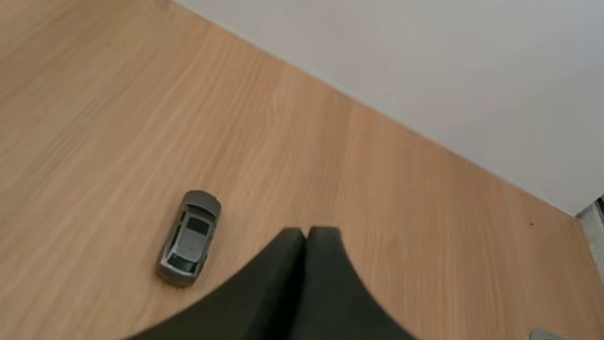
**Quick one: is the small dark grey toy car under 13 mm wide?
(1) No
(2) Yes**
(1) No

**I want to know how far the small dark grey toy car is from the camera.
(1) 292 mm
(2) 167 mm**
(1) 292 mm

